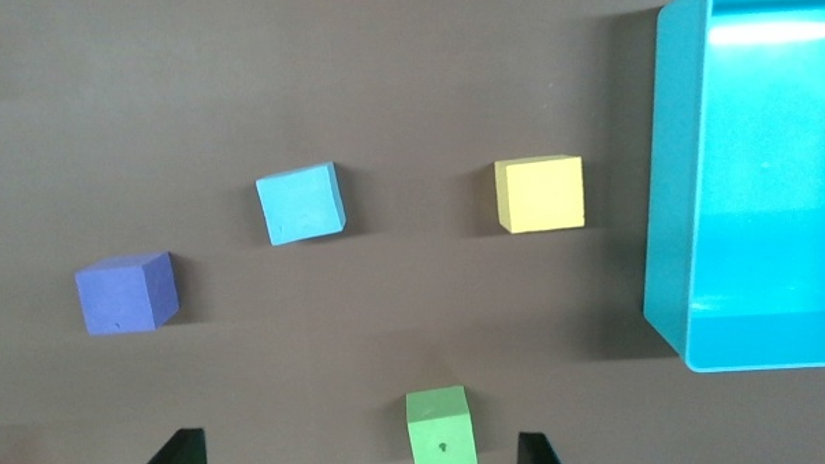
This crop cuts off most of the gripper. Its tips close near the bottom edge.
| the blue block located at x=129, y=296 forward separation from the fingertips along the tool axis (inches) | 12.1 |
| the blue block located at x=129, y=296 lateral displacement from the gripper axis (inches; use signs: + is right) | -9.0 |
